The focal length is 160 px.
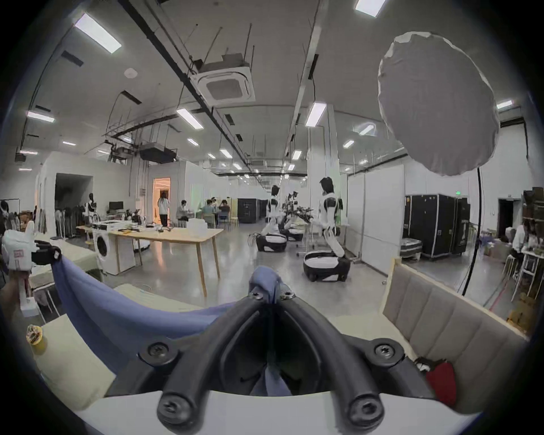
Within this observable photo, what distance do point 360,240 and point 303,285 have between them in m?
1.614

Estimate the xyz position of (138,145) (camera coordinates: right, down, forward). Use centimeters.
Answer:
(-564.8, -303.7, 477.2)

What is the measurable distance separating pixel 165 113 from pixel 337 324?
6.992 m

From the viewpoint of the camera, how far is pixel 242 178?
7533 mm

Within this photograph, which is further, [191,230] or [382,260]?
[382,260]

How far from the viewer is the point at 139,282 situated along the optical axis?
1.719 m

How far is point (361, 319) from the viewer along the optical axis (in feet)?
2.417

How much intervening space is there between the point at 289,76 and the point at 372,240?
479.7cm

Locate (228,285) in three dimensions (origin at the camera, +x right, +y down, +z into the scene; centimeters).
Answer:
(-61.0, 94.2, 206.2)

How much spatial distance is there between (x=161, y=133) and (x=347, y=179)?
835.7cm

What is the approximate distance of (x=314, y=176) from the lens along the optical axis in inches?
214.93

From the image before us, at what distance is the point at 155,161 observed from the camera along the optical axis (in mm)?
5599

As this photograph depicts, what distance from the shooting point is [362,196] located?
2838 millimetres

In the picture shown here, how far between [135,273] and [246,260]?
214.6 centimetres

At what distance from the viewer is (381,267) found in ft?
7.231

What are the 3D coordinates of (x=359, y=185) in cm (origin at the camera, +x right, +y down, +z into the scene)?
(178.4, -67.5, 294.8)

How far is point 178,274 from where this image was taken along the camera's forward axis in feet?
7.291

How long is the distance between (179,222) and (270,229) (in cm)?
444.8

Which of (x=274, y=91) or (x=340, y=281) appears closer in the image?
(x=340, y=281)

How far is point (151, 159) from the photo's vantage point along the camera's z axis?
5312 millimetres

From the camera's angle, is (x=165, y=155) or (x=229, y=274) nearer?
(x=229, y=274)

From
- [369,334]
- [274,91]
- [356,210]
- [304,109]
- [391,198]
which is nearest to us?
[369,334]

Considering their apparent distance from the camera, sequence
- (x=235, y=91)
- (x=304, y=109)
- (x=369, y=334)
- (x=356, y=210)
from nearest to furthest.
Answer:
(x=369, y=334) → (x=235, y=91) → (x=356, y=210) → (x=304, y=109)
